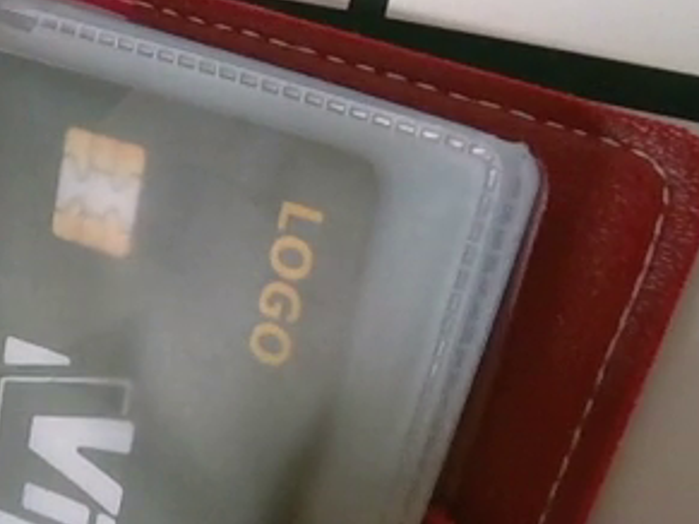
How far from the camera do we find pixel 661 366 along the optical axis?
9.0 centimetres

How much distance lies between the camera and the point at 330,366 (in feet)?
0.276

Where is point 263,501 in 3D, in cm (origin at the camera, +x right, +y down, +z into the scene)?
(-0.8, 2.2, 8.8)

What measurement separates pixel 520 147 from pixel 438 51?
18mm

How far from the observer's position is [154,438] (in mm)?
90

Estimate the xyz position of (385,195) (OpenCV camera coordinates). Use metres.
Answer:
(0.003, -0.005, 0.081)

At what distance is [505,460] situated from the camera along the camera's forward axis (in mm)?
88

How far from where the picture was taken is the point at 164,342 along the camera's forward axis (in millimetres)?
88

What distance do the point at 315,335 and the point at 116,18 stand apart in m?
0.038

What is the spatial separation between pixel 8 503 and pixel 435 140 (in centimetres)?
5.8

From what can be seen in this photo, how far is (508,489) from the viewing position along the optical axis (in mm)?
88

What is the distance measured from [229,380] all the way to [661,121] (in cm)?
4.4

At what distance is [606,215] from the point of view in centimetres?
8.4

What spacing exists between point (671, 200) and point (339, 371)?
0.103 ft

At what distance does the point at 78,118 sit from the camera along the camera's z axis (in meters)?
0.088

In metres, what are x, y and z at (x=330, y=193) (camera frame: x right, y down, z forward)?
(-0.002, -0.006, 0.082)

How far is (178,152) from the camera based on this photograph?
8.6 cm

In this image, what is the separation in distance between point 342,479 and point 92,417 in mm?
26
